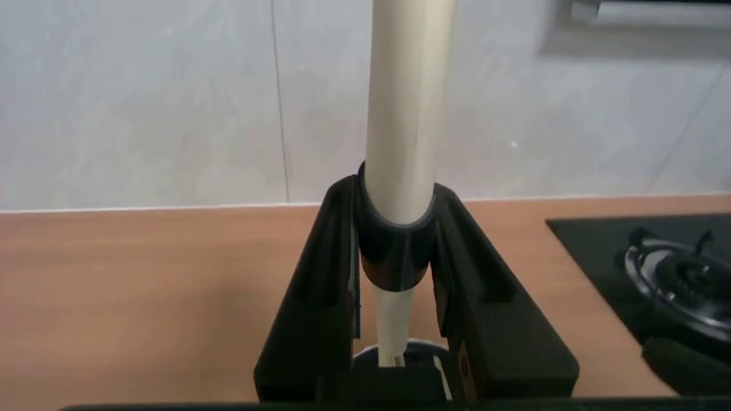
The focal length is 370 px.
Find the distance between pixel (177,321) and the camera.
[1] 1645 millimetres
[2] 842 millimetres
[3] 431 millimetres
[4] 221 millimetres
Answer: [3]
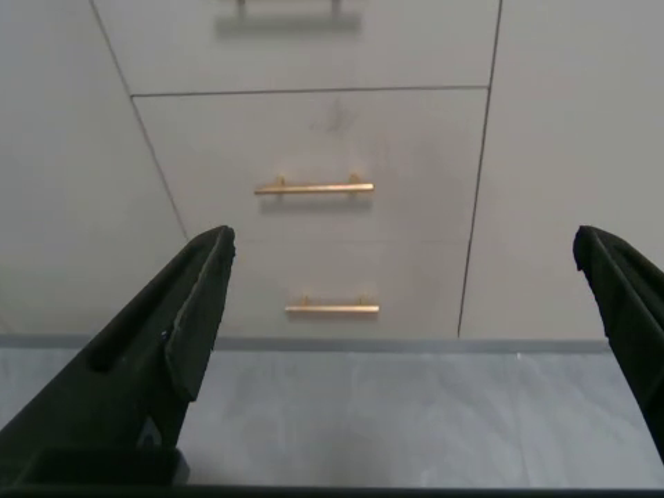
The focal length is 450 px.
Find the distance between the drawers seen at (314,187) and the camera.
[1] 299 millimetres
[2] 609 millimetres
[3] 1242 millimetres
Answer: [2]
